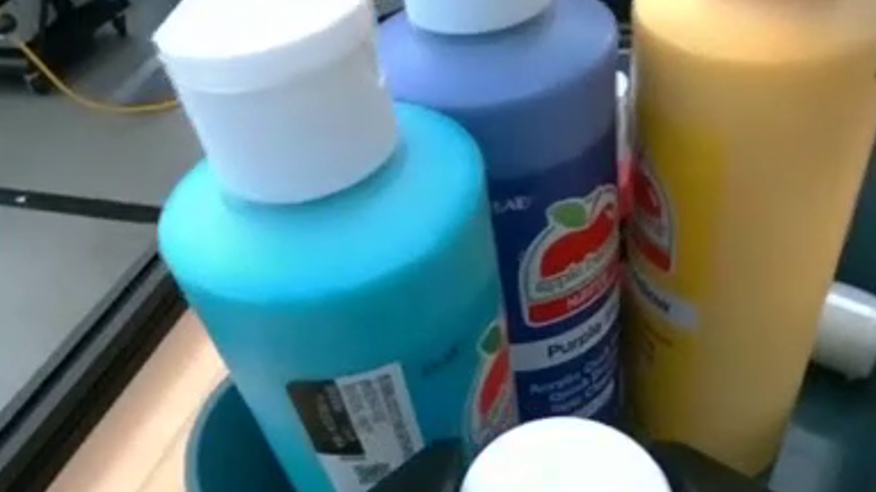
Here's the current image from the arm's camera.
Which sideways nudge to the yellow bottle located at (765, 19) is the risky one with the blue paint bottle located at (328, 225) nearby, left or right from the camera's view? Left.
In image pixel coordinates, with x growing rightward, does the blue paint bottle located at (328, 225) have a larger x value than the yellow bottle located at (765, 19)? No.
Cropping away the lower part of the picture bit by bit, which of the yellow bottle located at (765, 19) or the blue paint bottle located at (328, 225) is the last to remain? The yellow bottle.
